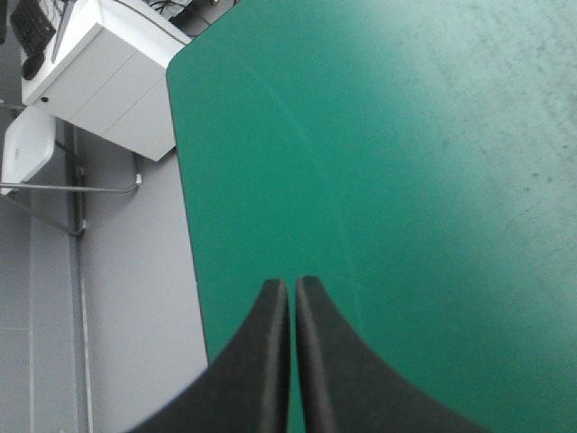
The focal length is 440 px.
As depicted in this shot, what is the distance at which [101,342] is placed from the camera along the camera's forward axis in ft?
6.262

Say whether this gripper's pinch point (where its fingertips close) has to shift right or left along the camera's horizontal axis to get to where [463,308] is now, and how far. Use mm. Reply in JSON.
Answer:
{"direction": "right", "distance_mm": 138}

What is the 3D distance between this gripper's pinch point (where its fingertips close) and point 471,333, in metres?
0.274

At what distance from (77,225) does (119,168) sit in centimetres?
38.8

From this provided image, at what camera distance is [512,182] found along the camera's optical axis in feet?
1.180

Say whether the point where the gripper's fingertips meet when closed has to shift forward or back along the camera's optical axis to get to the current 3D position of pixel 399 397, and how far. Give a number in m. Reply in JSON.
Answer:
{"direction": "back", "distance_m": 0.055}

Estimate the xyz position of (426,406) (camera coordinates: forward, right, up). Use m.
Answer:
(0.063, 0.020, -0.030)

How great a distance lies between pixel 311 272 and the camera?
1.445ft

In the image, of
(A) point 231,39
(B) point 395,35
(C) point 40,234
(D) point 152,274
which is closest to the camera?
(B) point 395,35

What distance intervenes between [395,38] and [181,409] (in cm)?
46.9

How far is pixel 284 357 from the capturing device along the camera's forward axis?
0.097m

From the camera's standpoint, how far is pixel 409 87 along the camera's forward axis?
441mm

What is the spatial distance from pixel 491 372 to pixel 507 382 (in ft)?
0.037

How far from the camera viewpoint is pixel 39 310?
6.465ft

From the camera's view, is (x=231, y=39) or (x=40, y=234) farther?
(x=40, y=234)

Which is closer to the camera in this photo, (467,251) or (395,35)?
(467,251)

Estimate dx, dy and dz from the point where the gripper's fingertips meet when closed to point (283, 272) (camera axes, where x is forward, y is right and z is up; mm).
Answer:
(339, -3, -50)

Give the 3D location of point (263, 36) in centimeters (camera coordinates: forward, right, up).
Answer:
(59.4, -2.8, 21.0)

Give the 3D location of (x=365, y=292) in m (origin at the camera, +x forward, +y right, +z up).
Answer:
(0.402, 0.072, -0.089)

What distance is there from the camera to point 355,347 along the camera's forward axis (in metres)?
0.082

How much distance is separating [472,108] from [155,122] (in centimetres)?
158.8

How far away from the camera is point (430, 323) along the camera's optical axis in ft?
1.189

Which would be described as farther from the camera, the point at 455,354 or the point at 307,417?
the point at 455,354

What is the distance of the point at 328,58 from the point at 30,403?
6.157ft

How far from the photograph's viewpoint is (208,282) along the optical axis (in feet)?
1.691

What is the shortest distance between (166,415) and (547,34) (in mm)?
430

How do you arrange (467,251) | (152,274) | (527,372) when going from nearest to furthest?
(527,372)
(467,251)
(152,274)
